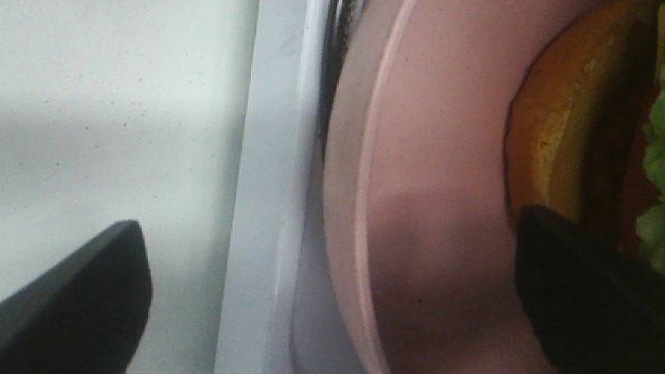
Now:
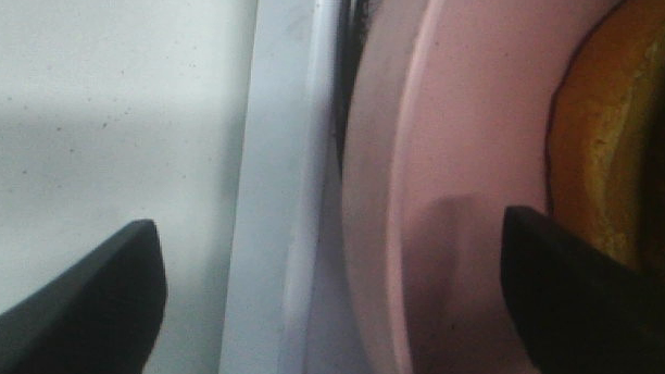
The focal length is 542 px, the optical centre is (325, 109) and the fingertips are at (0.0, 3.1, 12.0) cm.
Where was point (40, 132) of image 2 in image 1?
[71, 130]
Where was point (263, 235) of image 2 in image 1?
[256, 219]
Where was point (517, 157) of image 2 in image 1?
[478, 156]
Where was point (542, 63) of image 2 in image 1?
[500, 75]
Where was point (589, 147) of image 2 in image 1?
[536, 147]
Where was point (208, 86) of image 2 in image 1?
[212, 92]
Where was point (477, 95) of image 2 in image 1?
[441, 102]
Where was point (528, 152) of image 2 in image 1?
[487, 153]
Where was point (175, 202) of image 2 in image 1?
[182, 192]
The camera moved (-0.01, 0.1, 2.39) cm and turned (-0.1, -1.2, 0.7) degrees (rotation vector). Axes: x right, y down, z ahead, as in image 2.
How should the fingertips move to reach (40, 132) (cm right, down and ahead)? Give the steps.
Same point in image 1: (71, 130)
Lens distortion: small
With the camera's turn undone = (71, 130) rotated by (0.1, 1.2, -0.7) degrees = (85, 132)
Shift in x = 85 - 40 = 45 px
Pixels from centre = 85 - 325 = -240 px
Depth = (focal length × move right - pixels from centre × move ahead) / shift = (542 × (-0.01) - (-240) × 2.39) / 45 = (-5.42 - (-573.6)) / 45 = 568.18 / 45 = 12.6 cm
Right of the camera = (x - centre x) × depth / focal length = (40 - 325) × 12.6 / 542 = -6.6 cm
Down from the camera = (y - centre y) × depth / focal length = (132 - 109) × 12.6 / 542 = 0.5 cm
Offset = (right, down, depth) - fingertips = (-6.6, 0.5, 12.6) - (0.0, 3.1, 12.0) = (-6.6, -2.6, 0.6) cm
Is that point where the fingertips would close? no
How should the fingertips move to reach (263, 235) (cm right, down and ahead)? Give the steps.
Same point in image 1: (256, 219)
Lens distortion: small
With the camera's turn undone = (256, 219) rotated by (0.1, 1.2, -0.7) degrees = (269, 219)
Shift in y = 219 - 235 = -16 px
Pixels from centre = 219 - 109 = 110 px
Depth = (focal length × move down - pixels from centre × move ahead) / shift = (542 × 0.1 - 110 × 2.39) / (-16) = (54.2 - 262.9) / (-16) = -208.7 / (-16) = 13.0 cm
Right of the camera = (x - centre x) × depth / focal length = (263 - 325) × 13.0 / 542 = -1.5 cm
Down from the camera = (y - centre y) × depth / focal length = (235 - 109) × 13.0 / 542 = 3.0 cm
Offset = (right, down, depth) - fingertips = (-1.5, 3.0, 13.0) - (0.0, 3.1, 12.0) = (-1.5, -0.1, 1.0) cm
Is that point where the fingertips would close? maybe
